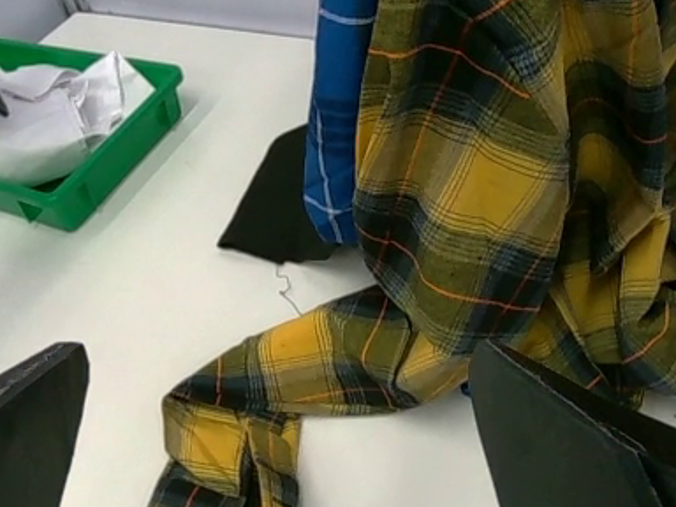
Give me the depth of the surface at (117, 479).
It's roughly 52cm from the lens.
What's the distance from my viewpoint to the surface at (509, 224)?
Maybe 39cm.
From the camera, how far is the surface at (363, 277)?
63cm or so.
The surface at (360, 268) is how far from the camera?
Somewhere near 64cm.
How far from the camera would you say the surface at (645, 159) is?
39cm, roughly.
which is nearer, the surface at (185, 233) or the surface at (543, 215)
The nearer one is the surface at (543, 215).
